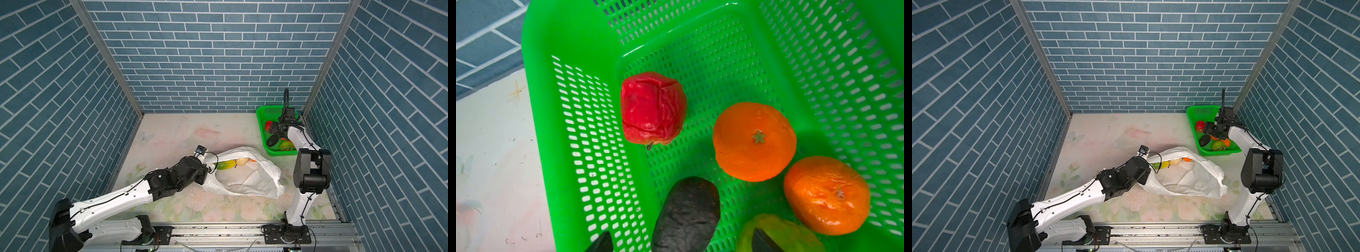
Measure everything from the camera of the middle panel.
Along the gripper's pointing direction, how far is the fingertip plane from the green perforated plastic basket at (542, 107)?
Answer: 3.1 in
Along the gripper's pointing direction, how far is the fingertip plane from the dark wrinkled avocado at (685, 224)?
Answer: 1.2 in
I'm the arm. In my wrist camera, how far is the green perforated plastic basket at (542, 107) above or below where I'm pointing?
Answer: 1.8 in up
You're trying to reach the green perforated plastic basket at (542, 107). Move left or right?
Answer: Left
